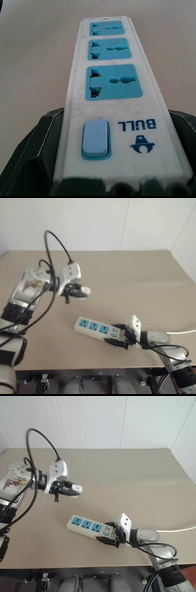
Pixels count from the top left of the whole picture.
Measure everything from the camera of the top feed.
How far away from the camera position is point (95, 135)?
2.80 inches

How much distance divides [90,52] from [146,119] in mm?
72

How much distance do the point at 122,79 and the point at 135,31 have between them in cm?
6.6

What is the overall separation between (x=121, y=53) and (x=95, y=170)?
0.086m

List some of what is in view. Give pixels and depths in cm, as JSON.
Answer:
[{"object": "power strip", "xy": [113, 102], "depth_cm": 8.7}]

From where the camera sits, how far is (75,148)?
2.78 inches

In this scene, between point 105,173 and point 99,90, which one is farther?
point 99,90

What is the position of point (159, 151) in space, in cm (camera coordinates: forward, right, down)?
(6.6, 2.6, 2.3)

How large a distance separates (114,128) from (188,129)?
0.106 ft

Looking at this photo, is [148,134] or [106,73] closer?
[148,134]

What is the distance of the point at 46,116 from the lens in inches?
3.17

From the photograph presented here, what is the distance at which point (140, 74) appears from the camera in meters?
0.102

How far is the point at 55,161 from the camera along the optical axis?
6.9cm

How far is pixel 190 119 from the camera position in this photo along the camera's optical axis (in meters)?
0.072

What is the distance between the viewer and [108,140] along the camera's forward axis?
7.2 cm

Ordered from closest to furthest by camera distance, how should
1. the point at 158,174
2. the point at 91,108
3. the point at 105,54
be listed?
the point at 158,174, the point at 91,108, the point at 105,54

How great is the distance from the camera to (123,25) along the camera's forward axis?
0.153 m

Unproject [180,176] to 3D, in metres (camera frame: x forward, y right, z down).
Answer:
(0.061, 0.032, 0.030)
